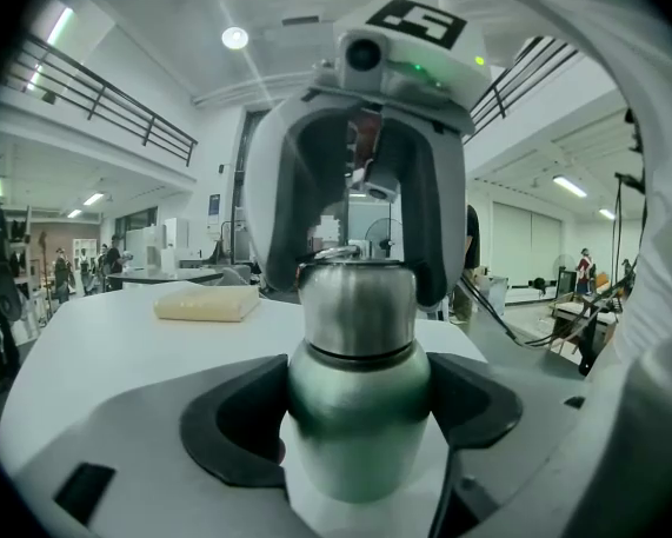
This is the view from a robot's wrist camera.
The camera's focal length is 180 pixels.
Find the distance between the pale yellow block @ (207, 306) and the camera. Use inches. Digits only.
13.3
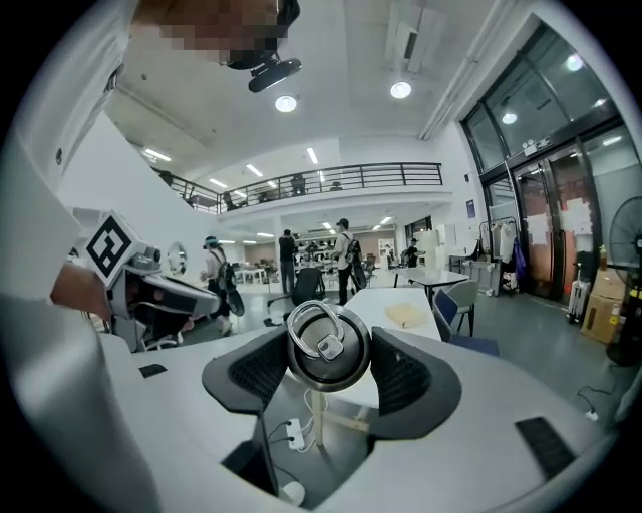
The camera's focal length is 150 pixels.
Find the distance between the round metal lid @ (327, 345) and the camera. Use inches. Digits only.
3.1
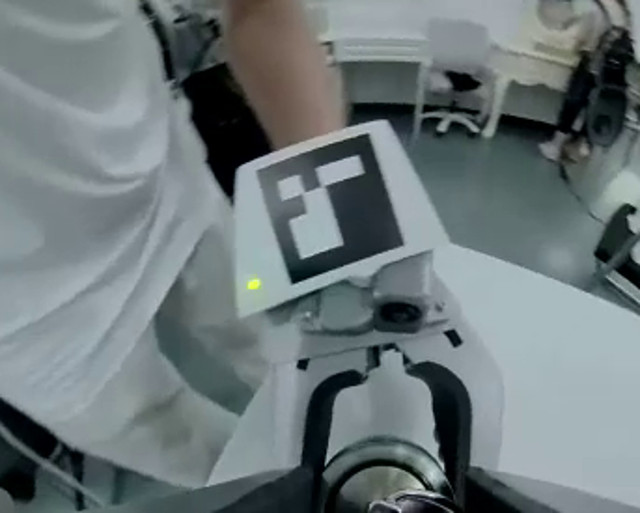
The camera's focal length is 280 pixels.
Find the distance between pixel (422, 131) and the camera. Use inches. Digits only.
89.7
